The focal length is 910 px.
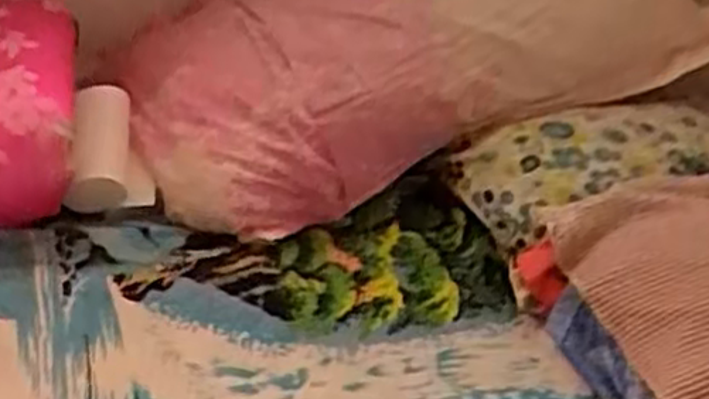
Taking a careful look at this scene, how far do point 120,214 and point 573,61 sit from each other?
50.4cm

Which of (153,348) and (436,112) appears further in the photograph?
(436,112)

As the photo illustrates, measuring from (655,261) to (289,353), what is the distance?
0.34 m

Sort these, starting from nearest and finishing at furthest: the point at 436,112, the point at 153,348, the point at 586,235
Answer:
the point at 153,348 → the point at 586,235 → the point at 436,112

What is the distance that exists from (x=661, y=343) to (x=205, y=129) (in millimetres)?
483

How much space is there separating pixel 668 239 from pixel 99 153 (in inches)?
22.50

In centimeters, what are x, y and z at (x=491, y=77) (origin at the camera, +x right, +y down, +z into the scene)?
(13.5, -12.3, 99.8)

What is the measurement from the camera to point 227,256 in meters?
0.95

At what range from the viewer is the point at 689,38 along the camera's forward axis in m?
1.06

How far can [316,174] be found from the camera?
96.3 centimetres

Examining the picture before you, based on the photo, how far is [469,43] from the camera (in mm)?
985

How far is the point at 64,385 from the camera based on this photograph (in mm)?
774

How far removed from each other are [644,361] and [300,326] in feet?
0.99

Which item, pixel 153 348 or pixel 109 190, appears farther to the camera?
pixel 109 190

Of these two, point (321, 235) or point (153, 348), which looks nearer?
point (153, 348)

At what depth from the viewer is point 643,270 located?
34.60 inches

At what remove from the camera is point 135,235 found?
3.136 ft

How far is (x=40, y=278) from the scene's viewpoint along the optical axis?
0.88 m

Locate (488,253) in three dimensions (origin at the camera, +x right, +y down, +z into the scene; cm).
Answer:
(13.6, 5.9, 99.6)

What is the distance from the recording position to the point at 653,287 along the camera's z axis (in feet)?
2.84

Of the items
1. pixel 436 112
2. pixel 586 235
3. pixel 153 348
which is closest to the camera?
pixel 153 348

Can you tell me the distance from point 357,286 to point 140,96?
324mm

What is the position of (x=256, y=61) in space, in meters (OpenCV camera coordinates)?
(-0.109, -0.151, 1.018)
